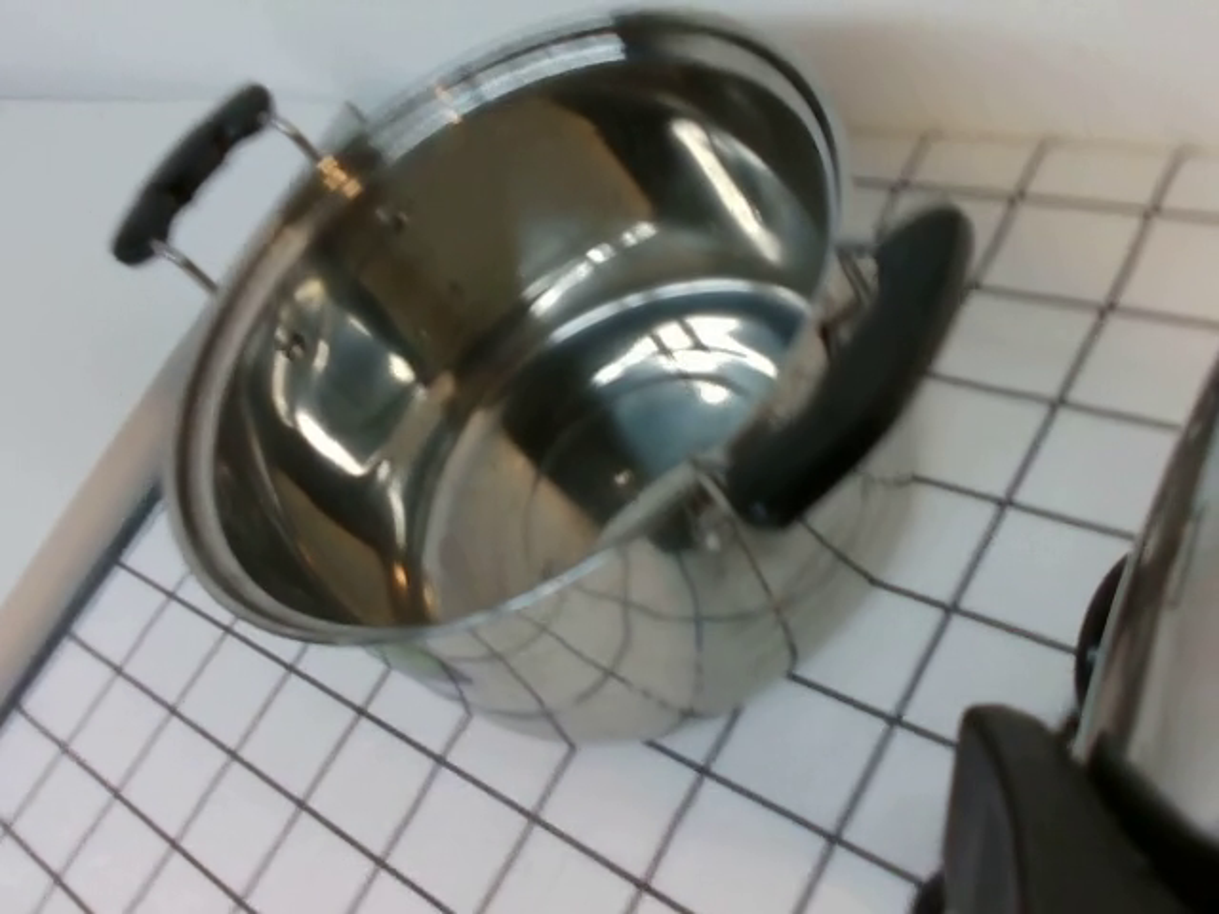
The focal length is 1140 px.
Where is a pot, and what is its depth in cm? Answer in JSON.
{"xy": [553, 372], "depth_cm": 48.9}
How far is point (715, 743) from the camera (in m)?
0.377
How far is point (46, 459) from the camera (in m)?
0.667
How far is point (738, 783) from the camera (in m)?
0.365
